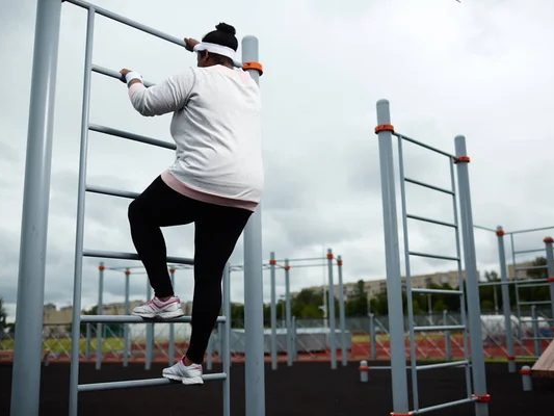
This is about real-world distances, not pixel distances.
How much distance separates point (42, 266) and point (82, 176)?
0.37 metres

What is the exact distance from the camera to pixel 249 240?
2.55 m

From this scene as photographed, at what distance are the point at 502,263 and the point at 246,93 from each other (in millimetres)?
7739

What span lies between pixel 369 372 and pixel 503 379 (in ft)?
8.08

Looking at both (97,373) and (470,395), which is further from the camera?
(97,373)

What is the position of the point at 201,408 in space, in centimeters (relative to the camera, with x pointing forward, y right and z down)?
(517, -71, 188)

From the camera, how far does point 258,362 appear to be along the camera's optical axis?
2.45 metres

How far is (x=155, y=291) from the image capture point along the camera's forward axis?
81.1 inches

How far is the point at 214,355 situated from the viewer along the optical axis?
16.0 m

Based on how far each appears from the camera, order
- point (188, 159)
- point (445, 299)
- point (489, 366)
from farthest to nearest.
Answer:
point (445, 299) → point (489, 366) → point (188, 159)

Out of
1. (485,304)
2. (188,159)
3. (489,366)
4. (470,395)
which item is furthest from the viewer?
(485,304)

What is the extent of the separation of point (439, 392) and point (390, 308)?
119 inches

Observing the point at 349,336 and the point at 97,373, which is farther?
the point at 349,336

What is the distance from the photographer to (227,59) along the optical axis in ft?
7.01

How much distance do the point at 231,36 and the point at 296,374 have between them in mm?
7767

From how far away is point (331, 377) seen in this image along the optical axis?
8593 millimetres

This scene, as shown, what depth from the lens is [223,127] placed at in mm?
1966

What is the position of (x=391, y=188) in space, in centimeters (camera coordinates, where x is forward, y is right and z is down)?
(384, 79, -13)

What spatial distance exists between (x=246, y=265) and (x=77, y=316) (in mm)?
831

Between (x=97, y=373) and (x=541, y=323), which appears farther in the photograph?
(x=541, y=323)

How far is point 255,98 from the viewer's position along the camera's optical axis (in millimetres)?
2161

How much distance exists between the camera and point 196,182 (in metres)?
1.89

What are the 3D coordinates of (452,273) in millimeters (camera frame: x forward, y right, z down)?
(51705, 16434, 6080)
